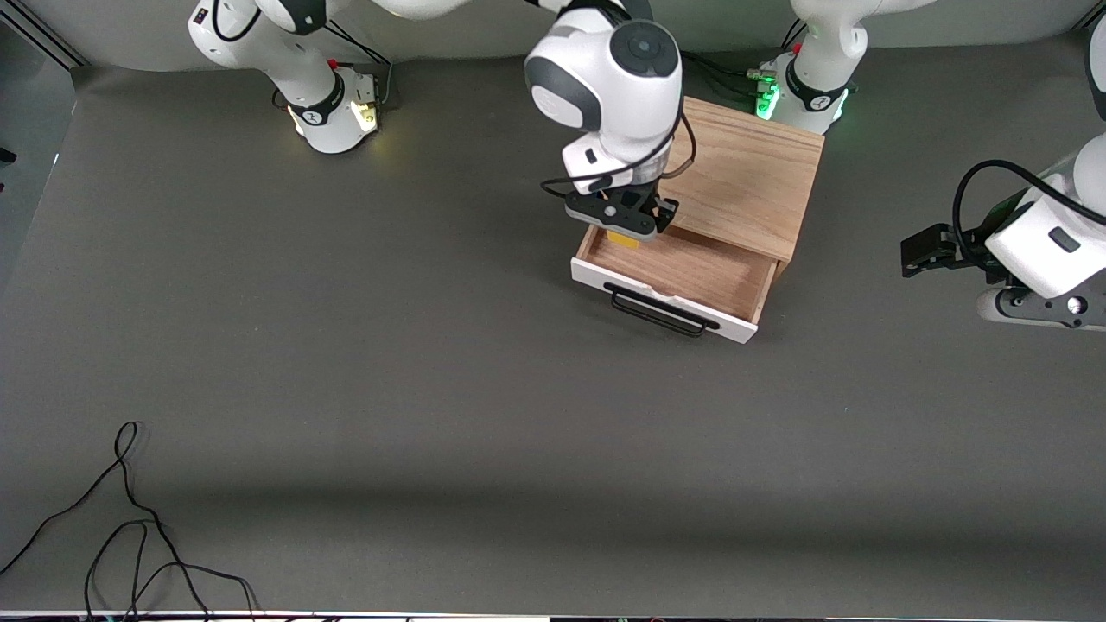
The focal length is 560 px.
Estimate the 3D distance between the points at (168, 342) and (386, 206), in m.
0.509
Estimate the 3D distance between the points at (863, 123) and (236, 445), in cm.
144.2
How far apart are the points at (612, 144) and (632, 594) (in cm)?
72.5
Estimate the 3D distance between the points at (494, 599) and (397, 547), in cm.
19.0
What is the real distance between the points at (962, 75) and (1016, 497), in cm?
91.5
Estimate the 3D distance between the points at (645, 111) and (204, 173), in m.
1.125
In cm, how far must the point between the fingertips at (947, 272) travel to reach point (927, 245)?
10.8
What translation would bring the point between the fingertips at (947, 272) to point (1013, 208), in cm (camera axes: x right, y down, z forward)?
-4.2, -4.5, -14.1
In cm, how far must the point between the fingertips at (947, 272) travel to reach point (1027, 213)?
21.3
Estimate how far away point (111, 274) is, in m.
1.193
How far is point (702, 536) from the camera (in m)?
0.961
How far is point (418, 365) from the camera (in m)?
1.090
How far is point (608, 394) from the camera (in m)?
1.053
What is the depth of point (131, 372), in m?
1.111
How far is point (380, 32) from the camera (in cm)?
129.1
